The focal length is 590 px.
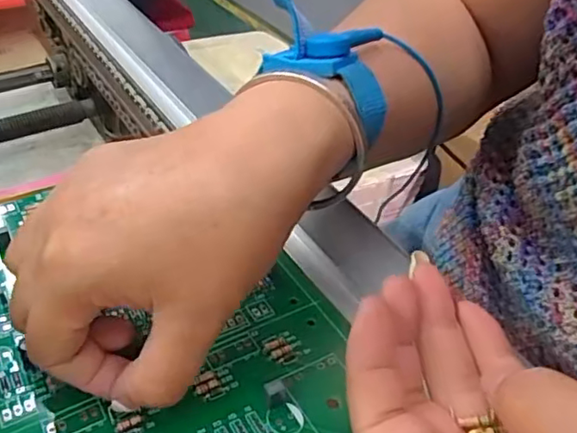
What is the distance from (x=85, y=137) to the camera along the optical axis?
523mm

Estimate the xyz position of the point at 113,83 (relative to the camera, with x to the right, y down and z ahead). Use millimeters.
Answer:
(-131, -100, 424)

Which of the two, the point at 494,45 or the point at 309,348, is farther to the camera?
the point at 494,45

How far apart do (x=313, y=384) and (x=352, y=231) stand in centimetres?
7.7

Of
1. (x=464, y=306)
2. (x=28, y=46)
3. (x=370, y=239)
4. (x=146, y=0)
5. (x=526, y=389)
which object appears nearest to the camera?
(x=526, y=389)

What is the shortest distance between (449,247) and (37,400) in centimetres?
27.4

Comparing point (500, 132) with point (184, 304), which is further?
point (500, 132)

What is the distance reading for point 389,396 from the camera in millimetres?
169

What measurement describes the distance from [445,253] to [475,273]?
2.00 inches

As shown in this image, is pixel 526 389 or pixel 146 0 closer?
pixel 526 389

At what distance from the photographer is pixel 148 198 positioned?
179mm

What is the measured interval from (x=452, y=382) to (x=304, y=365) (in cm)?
6.4

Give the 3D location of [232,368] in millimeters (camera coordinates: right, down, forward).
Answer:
(-22, 60, 229)

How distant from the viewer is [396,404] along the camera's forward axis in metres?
0.169

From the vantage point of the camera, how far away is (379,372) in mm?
172

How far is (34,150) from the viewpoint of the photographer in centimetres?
50.0

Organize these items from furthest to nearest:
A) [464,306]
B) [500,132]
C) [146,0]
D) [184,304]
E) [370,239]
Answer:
[146,0] > [500,132] > [370,239] > [464,306] > [184,304]

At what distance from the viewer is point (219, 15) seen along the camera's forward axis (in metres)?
2.367

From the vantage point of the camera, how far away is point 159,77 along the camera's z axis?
1.270ft

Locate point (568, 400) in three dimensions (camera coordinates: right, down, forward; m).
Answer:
(0.064, 0.043, 0.145)

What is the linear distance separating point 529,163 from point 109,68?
288 mm

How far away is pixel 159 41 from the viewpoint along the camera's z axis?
420 mm

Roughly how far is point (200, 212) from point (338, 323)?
0.102 m
